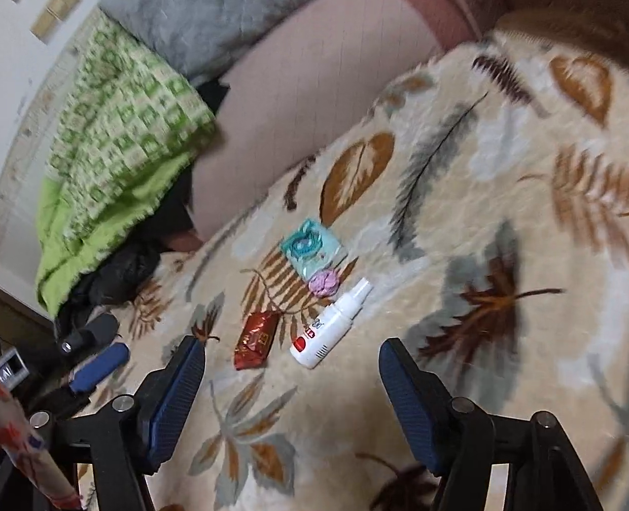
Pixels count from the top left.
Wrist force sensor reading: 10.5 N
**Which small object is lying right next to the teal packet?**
A small purple object.

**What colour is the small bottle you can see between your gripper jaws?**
The bottle is white.

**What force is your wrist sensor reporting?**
10.5 N

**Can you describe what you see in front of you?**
A few small items, including a little white bottle and some packets, lie on a leaf-patterned blanket, with pillows and a green cloth behind them and black gripper jaws in the foreground.

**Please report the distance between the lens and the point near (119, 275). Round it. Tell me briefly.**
0.56 metres or so.

